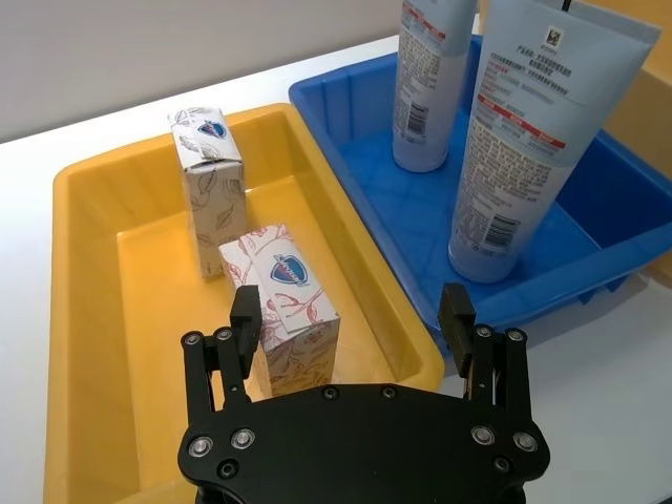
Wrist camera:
Estimate the distance from the camera to the point at <404, 455>. Report lengths in cm.
10 centimeters
Find the distance between the small yellow bin at <96, 316> and the point at <155, 66>. Report lengths in cm.
29 centimeters
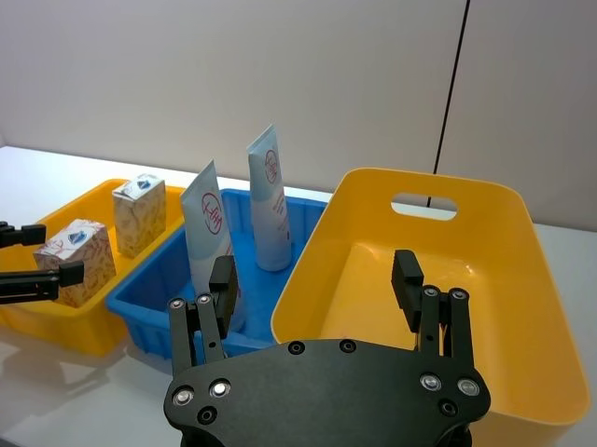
Estimate the distance from the camera to the large yellow bin at <485, 280>. Report lengths in cm.
42 centimeters
Find the distance between the large yellow bin at <485, 280> and the point at <353, 290>. Report lengths in cm.
15 centimeters
